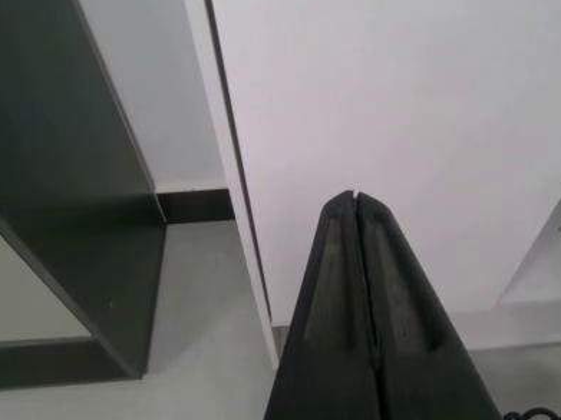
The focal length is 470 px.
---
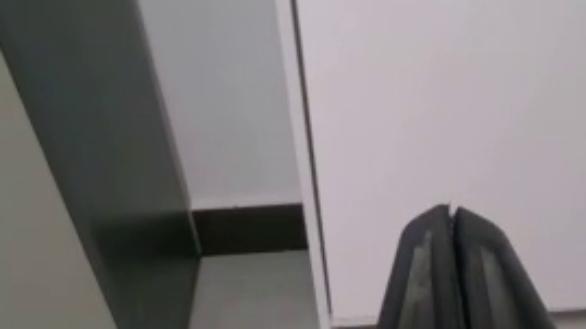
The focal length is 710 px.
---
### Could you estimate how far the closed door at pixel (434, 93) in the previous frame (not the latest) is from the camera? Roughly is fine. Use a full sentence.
In camera coordinates, the closed door at pixel (434, 93) in the previous frame (not the latest) has a depth of 0.28 m.

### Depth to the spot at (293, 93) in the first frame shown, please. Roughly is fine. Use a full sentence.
Seen from the camera, the spot at (293, 93) in the first frame shown lies at a depth of 0.28 m.

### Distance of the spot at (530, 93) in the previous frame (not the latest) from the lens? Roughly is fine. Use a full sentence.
From the lens, the spot at (530, 93) in the previous frame (not the latest) is about 0.28 m away.

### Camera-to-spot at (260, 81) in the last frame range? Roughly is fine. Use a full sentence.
Measured from the camera, the spot at (260, 81) in the last frame is 0.80 m away.

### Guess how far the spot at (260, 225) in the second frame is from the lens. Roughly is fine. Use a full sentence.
Seen from the camera, the spot at (260, 225) in the second frame lies at a depth of 0.90 m.

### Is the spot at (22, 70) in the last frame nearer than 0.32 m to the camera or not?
nope

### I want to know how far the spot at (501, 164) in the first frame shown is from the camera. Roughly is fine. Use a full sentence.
Seen from the camera, the spot at (501, 164) in the first frame shown lies at a depth of 0.32 m.

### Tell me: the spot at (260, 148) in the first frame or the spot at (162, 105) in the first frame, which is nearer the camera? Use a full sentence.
From the camera's viewpoint, the closer of the spot at (260, 148) in the first frame and the spot at (162, 105) in the first frame is the spot at (260, 148) in the first frame.

